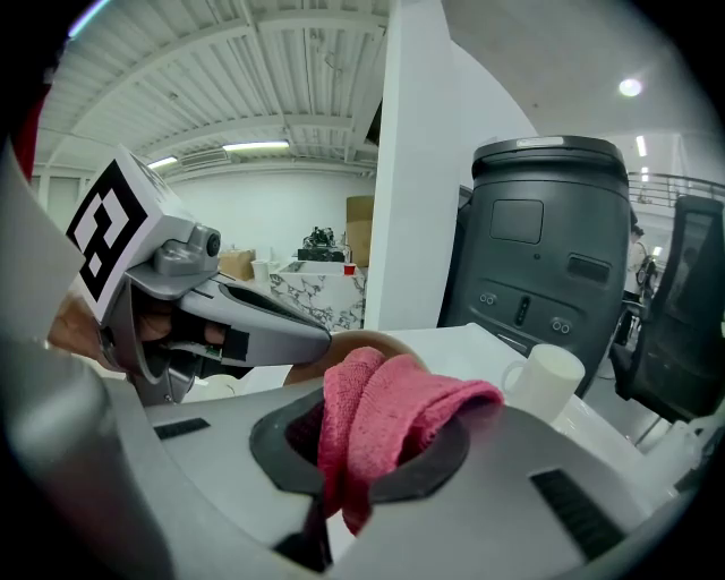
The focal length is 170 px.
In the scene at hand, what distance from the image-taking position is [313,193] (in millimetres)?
3530

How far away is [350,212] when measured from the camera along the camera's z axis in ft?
5.053

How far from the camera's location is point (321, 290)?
2.767 ft

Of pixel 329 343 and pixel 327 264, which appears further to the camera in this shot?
pixel 327 264

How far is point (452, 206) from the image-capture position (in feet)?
1.652

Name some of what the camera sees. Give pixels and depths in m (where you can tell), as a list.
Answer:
- cloth (386, 414): 0.056 m
- tan bowl (357, 338): 0.143 m
- white mug (546, 380)

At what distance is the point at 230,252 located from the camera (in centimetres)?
302.6

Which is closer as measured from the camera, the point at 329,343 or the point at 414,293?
the point at 329,343

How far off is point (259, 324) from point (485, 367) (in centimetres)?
36.6

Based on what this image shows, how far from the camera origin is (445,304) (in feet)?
2.118

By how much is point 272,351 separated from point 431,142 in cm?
66.3

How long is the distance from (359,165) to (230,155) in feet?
9.718

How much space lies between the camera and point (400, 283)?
0.549m

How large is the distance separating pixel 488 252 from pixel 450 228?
14.9 centimetres

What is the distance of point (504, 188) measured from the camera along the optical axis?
0.394 meters

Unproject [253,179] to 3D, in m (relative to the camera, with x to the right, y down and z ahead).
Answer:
(-2.607, -2.569, 3.156)

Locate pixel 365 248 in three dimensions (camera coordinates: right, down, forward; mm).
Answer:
(2, -400, 1635)

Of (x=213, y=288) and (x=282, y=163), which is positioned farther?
(x=282, y=163)
